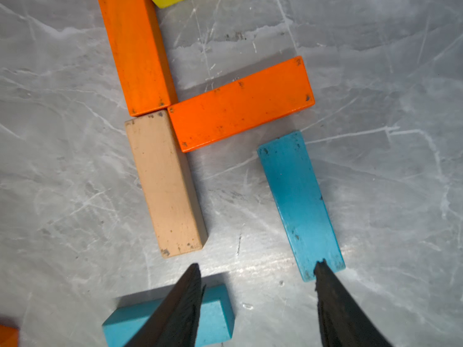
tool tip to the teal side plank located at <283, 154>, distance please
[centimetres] 6.6 centimetres
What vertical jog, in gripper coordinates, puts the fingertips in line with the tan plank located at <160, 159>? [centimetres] Up by 2.5 centimetres
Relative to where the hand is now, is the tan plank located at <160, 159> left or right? Left
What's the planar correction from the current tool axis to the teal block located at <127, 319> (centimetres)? Left by 9.6 centimetres / down by 7.7 centimetres
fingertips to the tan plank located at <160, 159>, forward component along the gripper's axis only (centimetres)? 5.9 centimetres
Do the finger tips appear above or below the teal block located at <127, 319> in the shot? Above
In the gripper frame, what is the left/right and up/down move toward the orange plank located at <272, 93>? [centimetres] Right by 0.7 centimetres / up by 6.2 centimetres
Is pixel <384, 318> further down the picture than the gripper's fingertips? Yes
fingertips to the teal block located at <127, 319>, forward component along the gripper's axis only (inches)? 0.9 inches
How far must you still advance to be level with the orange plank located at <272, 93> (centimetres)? 7.1 centimetres
